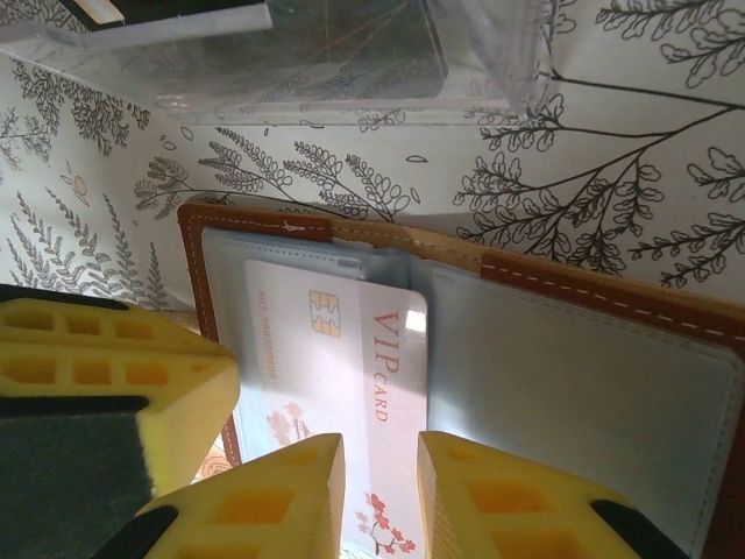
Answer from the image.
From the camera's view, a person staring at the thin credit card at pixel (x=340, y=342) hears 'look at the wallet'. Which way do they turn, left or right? Right
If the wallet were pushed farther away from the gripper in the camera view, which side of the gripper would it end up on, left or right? Right
